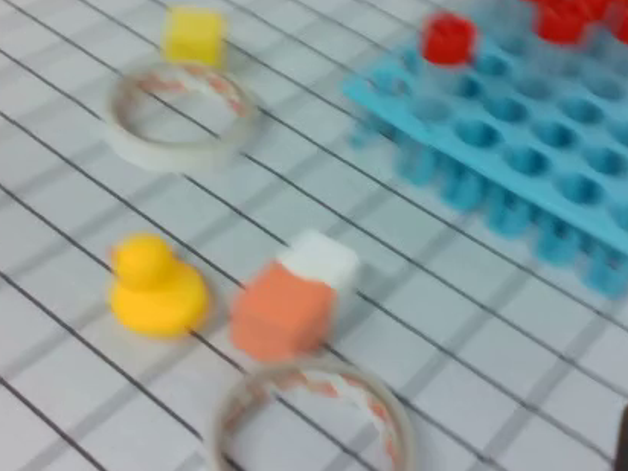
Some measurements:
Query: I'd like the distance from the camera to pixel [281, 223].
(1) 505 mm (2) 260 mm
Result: 1
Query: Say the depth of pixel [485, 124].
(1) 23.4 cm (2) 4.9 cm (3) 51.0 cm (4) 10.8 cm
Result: 3
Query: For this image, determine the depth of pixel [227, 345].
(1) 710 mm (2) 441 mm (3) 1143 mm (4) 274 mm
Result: 2
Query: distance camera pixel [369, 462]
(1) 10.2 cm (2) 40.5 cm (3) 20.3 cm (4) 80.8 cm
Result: 2
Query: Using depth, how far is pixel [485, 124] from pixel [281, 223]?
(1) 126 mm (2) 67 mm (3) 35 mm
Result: 1
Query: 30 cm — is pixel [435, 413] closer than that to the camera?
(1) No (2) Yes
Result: 1
